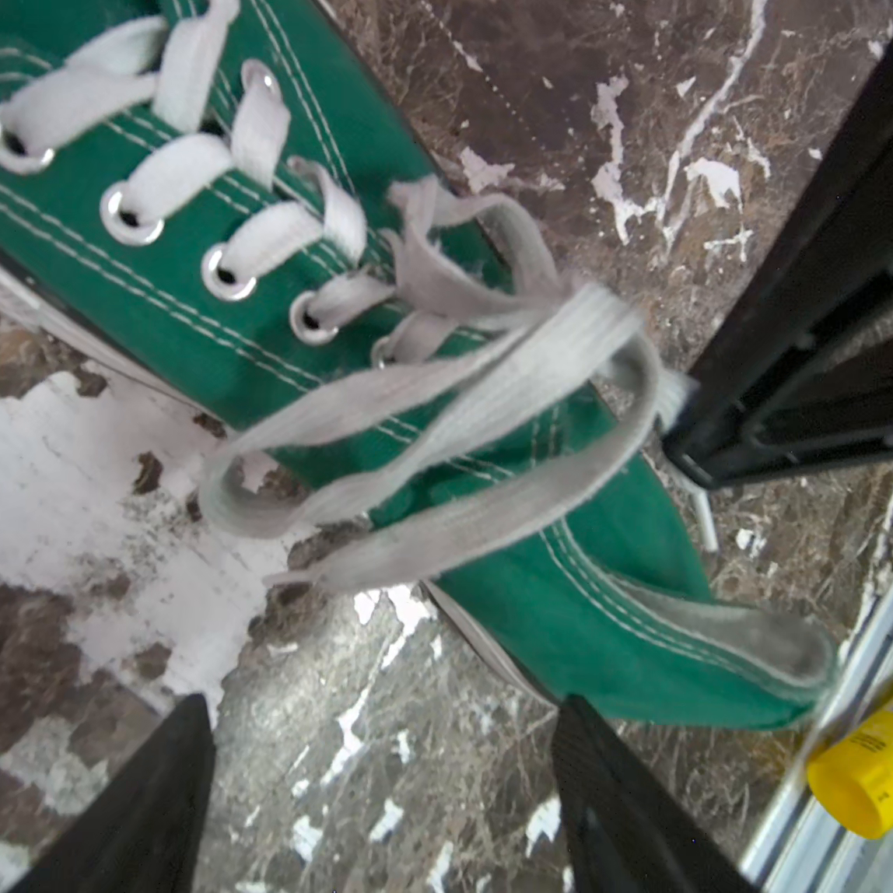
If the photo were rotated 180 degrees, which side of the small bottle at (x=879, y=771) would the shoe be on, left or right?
Right

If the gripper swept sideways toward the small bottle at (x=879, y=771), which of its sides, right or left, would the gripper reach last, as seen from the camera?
Right

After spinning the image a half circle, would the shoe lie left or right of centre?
Right

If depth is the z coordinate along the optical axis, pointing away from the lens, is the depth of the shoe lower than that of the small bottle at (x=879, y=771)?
Yes

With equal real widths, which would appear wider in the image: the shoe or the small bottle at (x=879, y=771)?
The shoe

